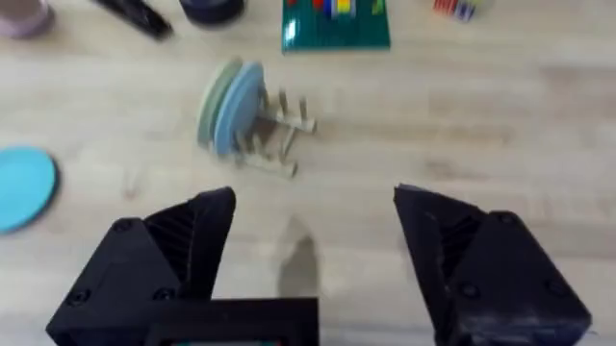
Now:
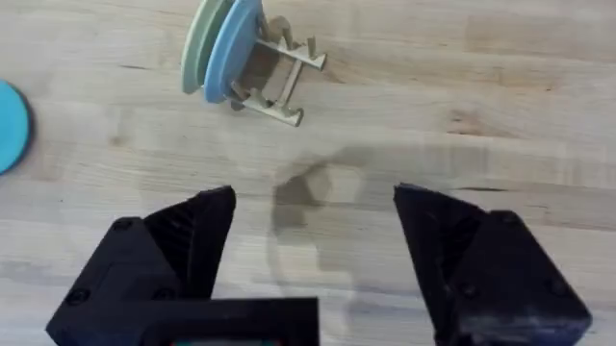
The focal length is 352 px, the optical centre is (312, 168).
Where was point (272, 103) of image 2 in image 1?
[272, 156]
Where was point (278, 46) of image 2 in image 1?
[276, 114]
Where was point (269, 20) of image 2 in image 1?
[269, 99]
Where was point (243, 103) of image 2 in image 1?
[246, 158]
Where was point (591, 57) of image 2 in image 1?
[533, 117]
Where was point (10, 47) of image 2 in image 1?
[53, 125]
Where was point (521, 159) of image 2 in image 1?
[494, 199]
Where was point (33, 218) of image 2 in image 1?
[38, 270]
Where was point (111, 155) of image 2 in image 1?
[123, 208]
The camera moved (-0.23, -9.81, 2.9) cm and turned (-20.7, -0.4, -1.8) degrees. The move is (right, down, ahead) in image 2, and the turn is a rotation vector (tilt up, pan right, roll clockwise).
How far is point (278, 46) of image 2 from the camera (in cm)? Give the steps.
In image 1: (276, 114)
Lens distortion: small
Without the rotation = (276, 114) rotated by (20.7, 0.4, 1.8) degrees = (278, -32)
Disparity in y = -32 − 46 = -78 px
Pixels from centre = -32 − 168 = -200 px
Depth = (focal length × move down − pixels from centre × move ahead) ÷ disparity = (352 × (-9.81) − (-200) × 2.9) ÷ (-78) = (-3453.12 − (-580)) ÷ (-78) = -2873.12 ÷ (-78) = 36.8 cm
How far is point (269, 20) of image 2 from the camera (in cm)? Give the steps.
In image 1: (269, 99)
Lens distortion: small
Without the rotation = (269, 99) rotated by (20.7, 0.4, 1.8) degrees = (270, -52)
Disparity in y = -52 − 20 = -72 px
Pixels from centre = -52 − 168 = -220 px
Depth = (focal length × move down − pixels from centre × move ahead) ÷ disparity = (352 × (-9.81) − (-220) × 2.9) ÷ (-72) = (-3453.12 − (-638)) ÷ (-72) = -2815.12 ÷ (-72) = 39.1 cm
